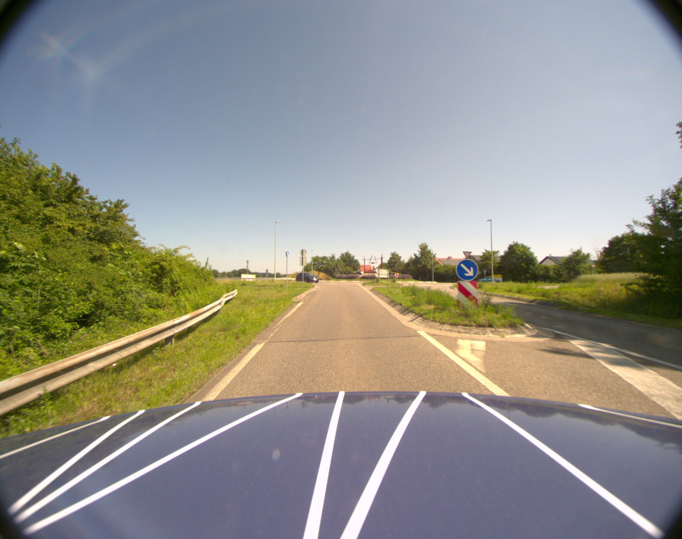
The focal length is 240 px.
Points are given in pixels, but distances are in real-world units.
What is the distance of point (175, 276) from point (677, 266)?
22943 millimetres

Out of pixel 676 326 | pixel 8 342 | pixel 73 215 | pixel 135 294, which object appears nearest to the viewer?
pixel 8 342

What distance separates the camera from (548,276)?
5021cm

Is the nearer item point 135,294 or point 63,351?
point 63,351

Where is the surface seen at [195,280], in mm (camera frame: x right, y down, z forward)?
(-9916, 555, 16171)

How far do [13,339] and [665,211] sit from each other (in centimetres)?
2108

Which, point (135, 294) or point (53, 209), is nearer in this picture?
point (135, 294)

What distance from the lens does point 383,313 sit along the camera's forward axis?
865 centimetres

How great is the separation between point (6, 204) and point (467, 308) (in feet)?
45.1

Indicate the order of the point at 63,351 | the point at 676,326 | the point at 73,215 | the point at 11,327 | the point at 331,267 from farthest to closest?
the point at 331,267
the point at 73,215
the point at 676,326
the point at 63,351
the point at 11,327

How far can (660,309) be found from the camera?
10117 mm

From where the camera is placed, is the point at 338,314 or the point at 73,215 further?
the point at 73,215

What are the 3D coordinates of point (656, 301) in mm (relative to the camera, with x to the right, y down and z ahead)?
(14311, 1326, 10900)

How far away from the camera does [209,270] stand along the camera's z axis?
20.3 metres

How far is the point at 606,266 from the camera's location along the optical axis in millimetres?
50024

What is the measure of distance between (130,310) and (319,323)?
20.9 ft

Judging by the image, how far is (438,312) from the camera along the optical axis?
23.6 feet

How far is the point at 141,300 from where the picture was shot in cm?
854

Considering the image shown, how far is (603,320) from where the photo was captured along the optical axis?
7.79 meters

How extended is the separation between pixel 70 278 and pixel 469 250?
88.2ft

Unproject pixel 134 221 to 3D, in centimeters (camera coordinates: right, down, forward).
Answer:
(-1626, -392, 1876)

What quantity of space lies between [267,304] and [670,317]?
16.2 meters

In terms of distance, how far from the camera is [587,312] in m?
9.10
